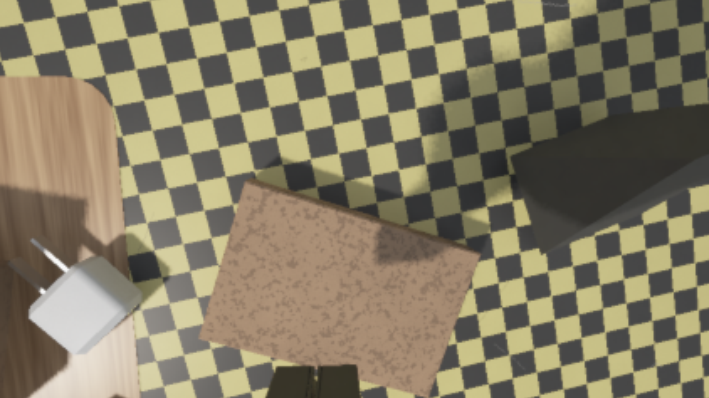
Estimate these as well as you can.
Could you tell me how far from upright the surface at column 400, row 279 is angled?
90°.

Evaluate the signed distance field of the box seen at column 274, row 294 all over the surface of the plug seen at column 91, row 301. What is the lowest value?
3 cm.

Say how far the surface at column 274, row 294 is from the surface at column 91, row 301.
7 cm.

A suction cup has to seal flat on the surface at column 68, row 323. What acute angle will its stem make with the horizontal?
90°.

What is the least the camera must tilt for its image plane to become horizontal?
9°.

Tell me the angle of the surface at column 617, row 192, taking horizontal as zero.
90°.

